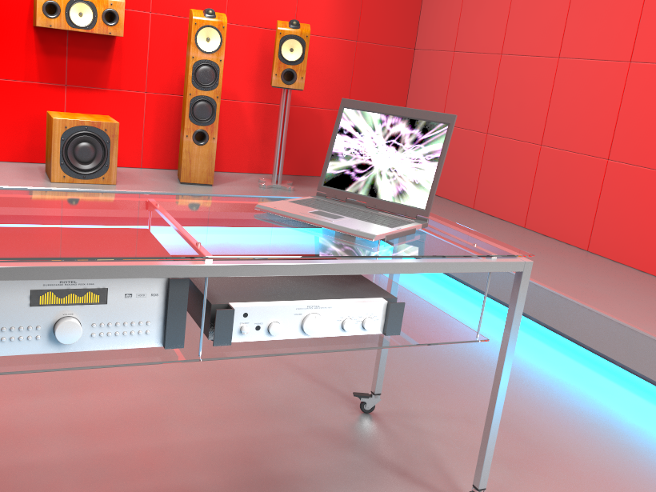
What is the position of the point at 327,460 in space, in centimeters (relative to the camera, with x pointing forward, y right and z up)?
(197, 0, -60)

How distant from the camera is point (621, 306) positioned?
9.66 feet

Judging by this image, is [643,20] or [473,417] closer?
[473,417]

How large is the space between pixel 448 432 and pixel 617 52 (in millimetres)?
2459

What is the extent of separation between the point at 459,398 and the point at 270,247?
4.31 ft

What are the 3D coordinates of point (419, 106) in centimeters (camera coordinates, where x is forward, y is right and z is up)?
(532, 68, 104)

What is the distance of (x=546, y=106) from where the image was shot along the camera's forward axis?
13.7ft

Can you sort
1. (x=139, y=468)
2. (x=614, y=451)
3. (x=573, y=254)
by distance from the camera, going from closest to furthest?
(x=139, y=468) → (x=614, y=451) → (x=573, y=254)

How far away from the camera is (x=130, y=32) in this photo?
4.44 m

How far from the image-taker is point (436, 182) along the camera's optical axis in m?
1.77

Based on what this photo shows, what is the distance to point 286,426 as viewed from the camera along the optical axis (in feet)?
6.97

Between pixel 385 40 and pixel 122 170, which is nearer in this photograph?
pixel 122 170

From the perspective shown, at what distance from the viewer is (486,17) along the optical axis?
4.66m

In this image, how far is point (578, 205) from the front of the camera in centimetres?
397

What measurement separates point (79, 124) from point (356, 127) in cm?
248

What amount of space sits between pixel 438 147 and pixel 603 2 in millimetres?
2577

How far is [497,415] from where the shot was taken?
5.76 ft

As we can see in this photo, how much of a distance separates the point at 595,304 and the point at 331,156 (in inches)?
60.7

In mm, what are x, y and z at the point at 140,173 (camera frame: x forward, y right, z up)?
(4529, -1210, 470)

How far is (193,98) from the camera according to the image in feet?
13.8

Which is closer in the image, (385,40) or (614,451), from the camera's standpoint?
(614,451)

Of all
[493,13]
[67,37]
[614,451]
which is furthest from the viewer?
[493,13]

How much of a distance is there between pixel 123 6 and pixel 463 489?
3.44 m
